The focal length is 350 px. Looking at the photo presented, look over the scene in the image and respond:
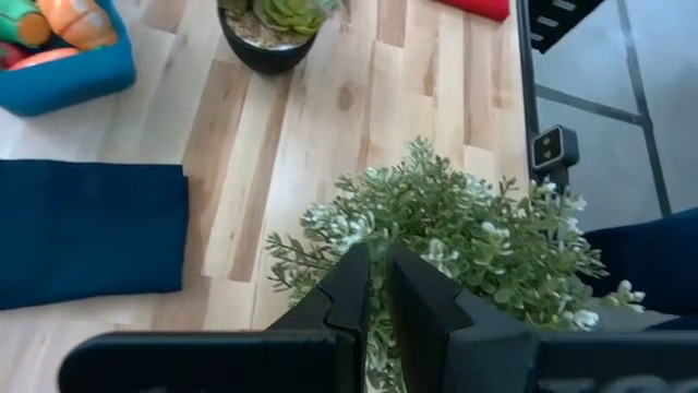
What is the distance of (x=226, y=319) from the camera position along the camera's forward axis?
1.014ft

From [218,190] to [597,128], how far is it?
2184 millimetres

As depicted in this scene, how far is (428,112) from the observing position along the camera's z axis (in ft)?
1.459

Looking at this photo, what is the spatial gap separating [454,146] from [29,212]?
16.75 inches

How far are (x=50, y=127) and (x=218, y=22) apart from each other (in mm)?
202

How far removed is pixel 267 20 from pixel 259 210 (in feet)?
0.607

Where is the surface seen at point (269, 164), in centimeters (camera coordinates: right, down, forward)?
(-8.4, -3.7, 36.6)

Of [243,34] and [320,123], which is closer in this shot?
[243,34]

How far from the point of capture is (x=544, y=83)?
190.8cm

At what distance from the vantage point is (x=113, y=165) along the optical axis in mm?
319

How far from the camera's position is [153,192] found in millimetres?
316

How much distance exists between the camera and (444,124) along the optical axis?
445 mm

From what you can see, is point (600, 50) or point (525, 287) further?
point (600, 50)

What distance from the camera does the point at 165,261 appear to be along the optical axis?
0.297 metres

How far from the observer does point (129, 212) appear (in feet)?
0.997

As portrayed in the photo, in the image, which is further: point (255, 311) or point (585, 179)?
point (585, 179)

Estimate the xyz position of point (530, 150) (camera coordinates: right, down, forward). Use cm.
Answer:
(23.6, -6.5, 46.3)
